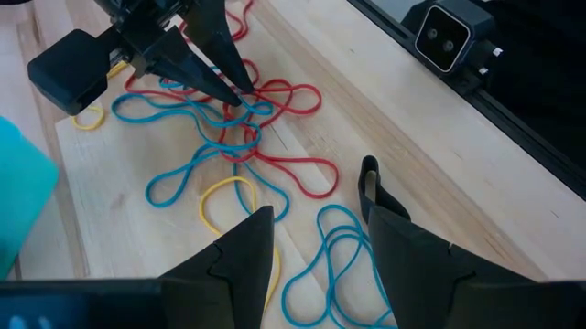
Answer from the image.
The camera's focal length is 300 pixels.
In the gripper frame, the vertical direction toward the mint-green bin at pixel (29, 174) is down.
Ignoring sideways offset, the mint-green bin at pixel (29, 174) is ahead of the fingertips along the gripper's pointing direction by 0.10 m.
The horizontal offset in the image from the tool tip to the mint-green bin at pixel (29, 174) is 0.21 m to the left.
